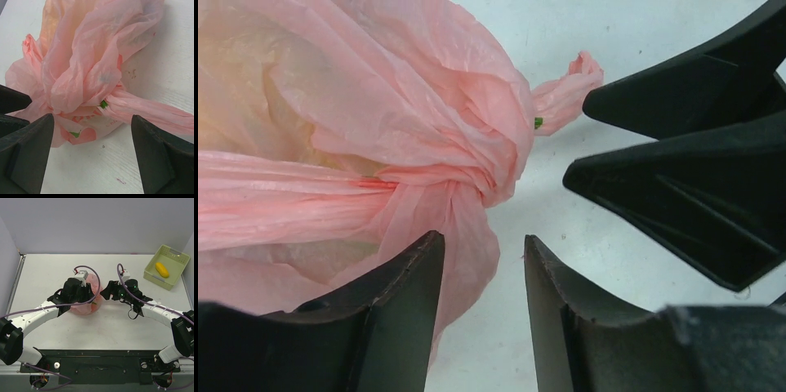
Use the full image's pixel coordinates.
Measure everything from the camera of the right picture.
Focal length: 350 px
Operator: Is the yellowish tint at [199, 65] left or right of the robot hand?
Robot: left
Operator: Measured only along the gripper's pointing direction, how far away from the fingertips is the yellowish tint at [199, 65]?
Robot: roughly 67 mm
